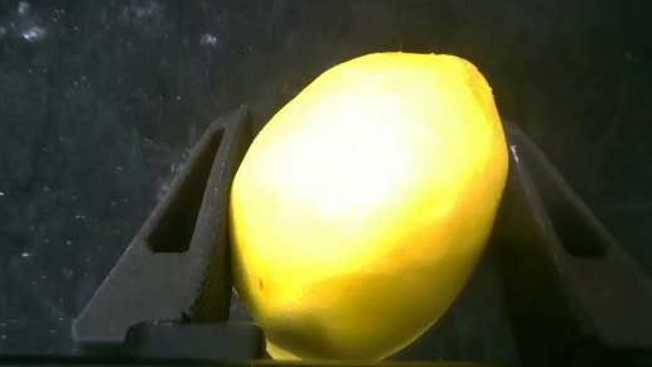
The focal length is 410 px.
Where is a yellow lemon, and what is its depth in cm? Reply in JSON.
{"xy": [370, 179], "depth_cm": 8.1}
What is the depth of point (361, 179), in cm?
8.1
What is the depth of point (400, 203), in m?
0.078
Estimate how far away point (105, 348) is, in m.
0.065
